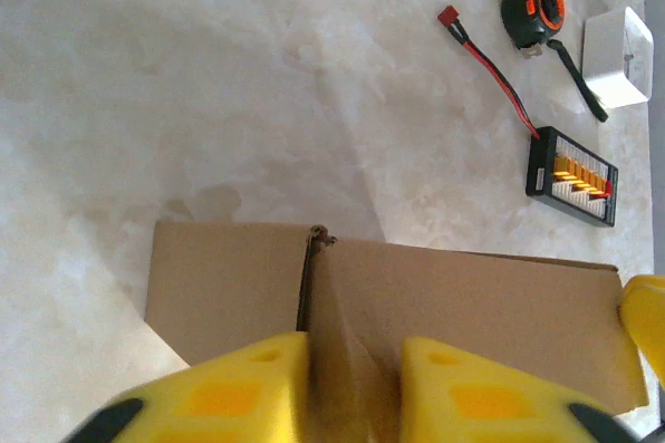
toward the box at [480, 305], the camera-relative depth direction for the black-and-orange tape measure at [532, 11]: closer
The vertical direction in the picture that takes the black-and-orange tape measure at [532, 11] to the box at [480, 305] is down.
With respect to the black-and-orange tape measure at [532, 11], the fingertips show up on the left side of the frame.
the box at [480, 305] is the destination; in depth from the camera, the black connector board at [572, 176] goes closer
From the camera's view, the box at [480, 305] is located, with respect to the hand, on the right.
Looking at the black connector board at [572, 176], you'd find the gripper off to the left in this shot.
